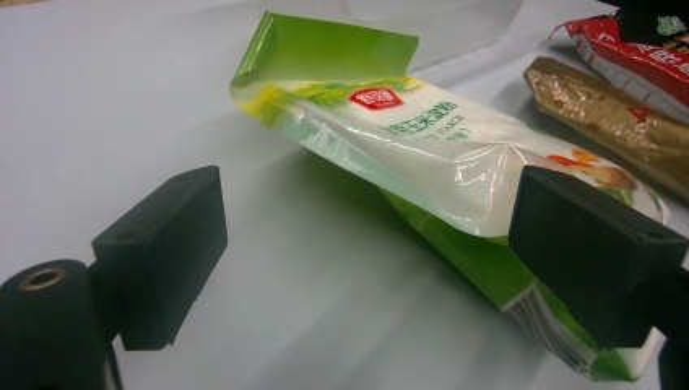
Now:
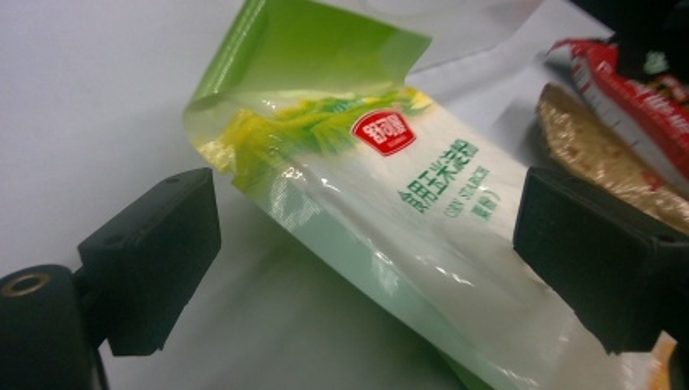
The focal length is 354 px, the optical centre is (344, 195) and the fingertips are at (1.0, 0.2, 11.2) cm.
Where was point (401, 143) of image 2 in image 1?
[388, 105]
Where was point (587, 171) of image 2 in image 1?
[575, 116]
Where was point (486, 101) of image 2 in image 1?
[487, 83]
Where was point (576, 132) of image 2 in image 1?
[562, 86]
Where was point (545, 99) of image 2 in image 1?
[532, 67]
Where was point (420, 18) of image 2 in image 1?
[402, 21]
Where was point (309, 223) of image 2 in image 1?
[316, 140]
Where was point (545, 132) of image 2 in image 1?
[534, 92]
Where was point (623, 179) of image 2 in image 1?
[610, 117]
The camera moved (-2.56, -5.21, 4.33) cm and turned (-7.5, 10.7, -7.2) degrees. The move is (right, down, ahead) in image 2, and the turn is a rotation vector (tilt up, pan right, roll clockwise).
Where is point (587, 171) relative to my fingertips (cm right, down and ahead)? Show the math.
In image 1: (575, 116)
Lens distortion: small
With the camera's turn undone = (575, 116) rotated by (7.5, -10.7, 7.2) degrees = (506, 100)
Shift in x = 506 − 587 = -81 px
Pixels from centre = 506 − 344 = 162 px
Depth = (focal length × move right − pixels from centre × move ahead) / shift = (354 × (-2.56) − 162 × 4.33) / (-81) = (-906.24 − 701.46) / (-81) = -1607.7 / (-81) = 19.8 cm
Right of the camera = (x − centre x) × depth / focal length = (587 − 344) × 19.8 / 354 = 13.6 cm
Down from the camera = (y − centre y) × depth / focal length = (171 − 195) × 19.8 / 354 = -1.3 cm
Offset = (right, down, depth) − fingertips = (13.6, -1.3, 19.8) − (1.0, 0.2, 11.2) = (12.6, -1.5, 8.6) cm
Would the fingertips close on that exact spot? no
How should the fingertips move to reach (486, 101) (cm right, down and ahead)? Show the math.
In image 1: (487, 83)
Lens distortion: small
With the camera's turn undone = (487, 83) rotated by (7.5, -10.7, 7.2) degrees = (435, 53)
Shift in x = 435 − 486 = -51 px
Pixels from centre = 435 − 344 = 91 px
Depth = (focal length × move right − pixels from centre × move ahead) / shift = (354 × (-2.56) − 91 × 4.33) / (-51) = (-906.24 − 394.03) / (-51) = -1300.27 / (-51) = 25.5 cm
Right of the camera = (x − centre x) × depth / focal length = (486 − 344) × 25.5 / 354 = 10.2 cm
Down from the camera = (y − centre y) × depth / focal length = (101 − 195) × 25.5 / 354 = -6.8 cm
Offset = (right, down, depth) − fingertips = (10.2, -6.8, 25.5) − (1.0, 0.2, 11.2) = (9.2, -7.0, 14.3) cm
Would the fingertips close on that exact spot? no
